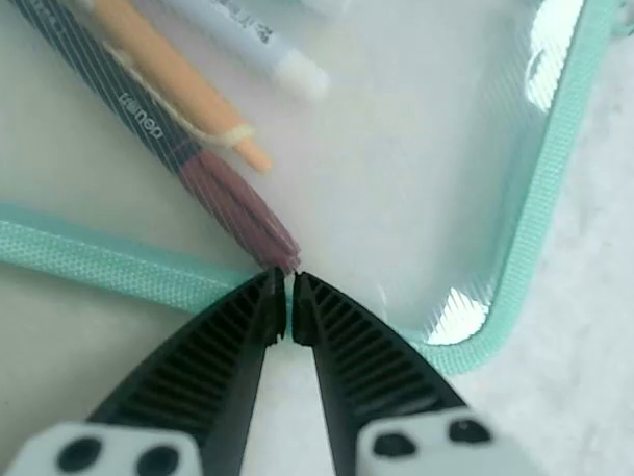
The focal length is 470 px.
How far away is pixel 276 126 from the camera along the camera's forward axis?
0.153m

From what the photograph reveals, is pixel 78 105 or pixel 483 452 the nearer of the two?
pixel 483 452

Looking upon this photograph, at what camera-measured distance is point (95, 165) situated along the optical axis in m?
0.147

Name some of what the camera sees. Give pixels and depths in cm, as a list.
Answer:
- white marker (243,30): 15.3 cm
- orange pen (160,68): 14.6 cm
- dark pencil (232,203): 14.4 cm

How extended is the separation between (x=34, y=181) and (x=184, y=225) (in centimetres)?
4.7

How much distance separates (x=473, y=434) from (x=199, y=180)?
0.339 feet

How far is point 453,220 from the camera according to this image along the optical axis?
0.505 feet

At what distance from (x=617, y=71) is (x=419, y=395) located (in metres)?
0.145

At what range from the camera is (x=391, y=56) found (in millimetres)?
159

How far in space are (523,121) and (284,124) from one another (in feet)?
0.268

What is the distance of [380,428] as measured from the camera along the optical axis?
0.079 meters

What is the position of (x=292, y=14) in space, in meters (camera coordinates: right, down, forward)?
(-0.008, -0.075, 0.157)

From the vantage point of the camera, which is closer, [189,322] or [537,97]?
[189,322]

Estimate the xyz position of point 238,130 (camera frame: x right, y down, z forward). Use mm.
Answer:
(-25, -34, 149)

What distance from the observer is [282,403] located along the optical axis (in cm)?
14.4

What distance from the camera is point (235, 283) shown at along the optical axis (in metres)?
0.144

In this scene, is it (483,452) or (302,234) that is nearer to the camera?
(483,452)

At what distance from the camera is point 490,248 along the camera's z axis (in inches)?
6.13
